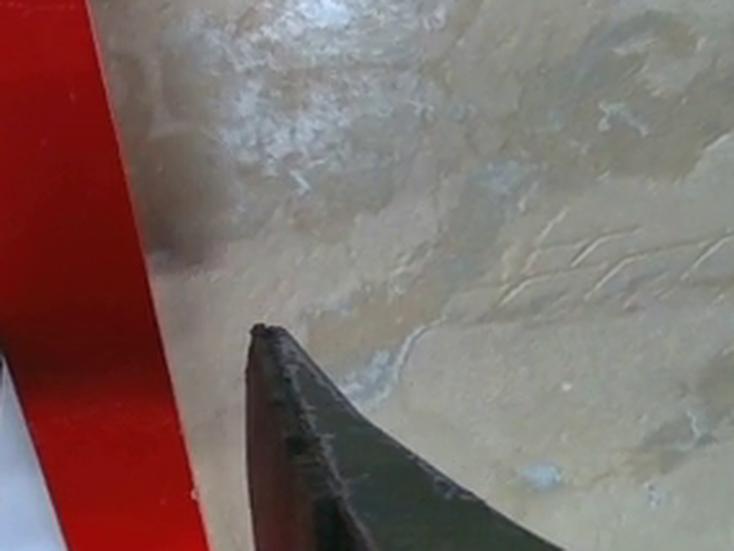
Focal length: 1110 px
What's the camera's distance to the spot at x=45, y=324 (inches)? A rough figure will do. I'd estimate 5 in.
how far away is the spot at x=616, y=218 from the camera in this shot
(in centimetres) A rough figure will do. About 18 cm from the camera.
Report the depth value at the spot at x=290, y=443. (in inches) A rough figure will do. Estimated at 4 in.
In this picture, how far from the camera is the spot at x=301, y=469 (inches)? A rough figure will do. Maybe 4 in.
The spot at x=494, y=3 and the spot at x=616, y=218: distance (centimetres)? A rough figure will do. Roughly 4 cm in a straight line.
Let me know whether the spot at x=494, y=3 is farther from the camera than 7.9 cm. Yes.
